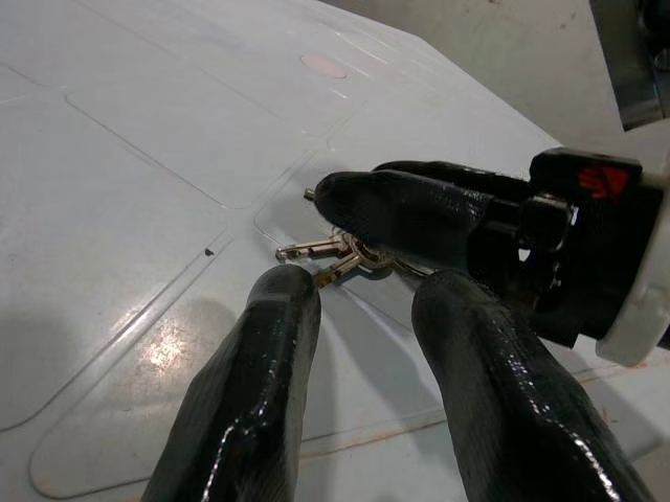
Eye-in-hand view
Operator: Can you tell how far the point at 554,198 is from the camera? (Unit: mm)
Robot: 122 mm.
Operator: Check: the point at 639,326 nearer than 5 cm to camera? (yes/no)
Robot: No.
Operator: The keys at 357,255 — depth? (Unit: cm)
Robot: 17.8 cm.
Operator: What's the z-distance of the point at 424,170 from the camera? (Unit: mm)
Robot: 174 mm.
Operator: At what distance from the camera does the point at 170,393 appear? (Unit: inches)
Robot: 4.2 in.
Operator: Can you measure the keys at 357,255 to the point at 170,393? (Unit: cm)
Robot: 9.3 cm.
